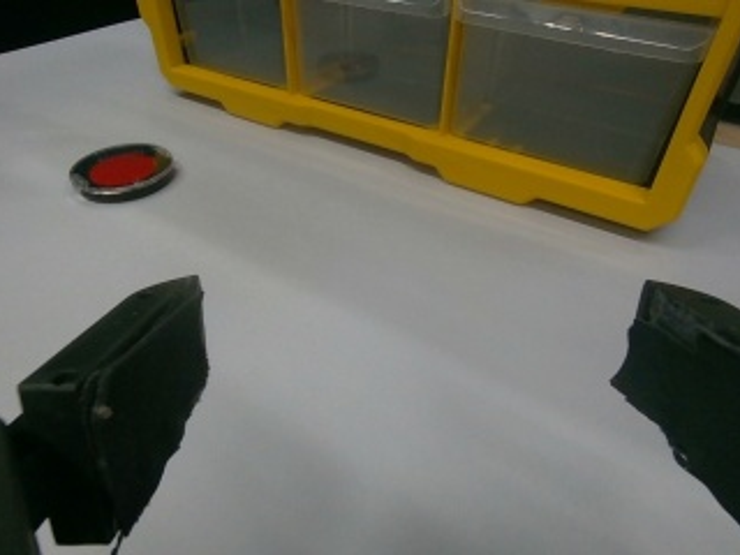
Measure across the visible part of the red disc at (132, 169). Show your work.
Real size ≈ 4.2 cm
Endpoints: (91, 169), (156, 169)
Apparent size = 156 - 91 = 65 px
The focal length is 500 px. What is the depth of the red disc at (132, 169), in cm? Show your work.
Depth = focal length · real size / apparent size = 500 · 4.2 / 65 = 32.3 cm
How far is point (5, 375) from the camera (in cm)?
20.2
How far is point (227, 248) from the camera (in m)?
0.264
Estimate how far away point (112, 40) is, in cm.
55.0
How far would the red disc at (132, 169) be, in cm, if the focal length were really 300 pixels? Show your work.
Depth = focal length · real size / apparent size = 300 · 4.2 / 65 = 19.4 cm
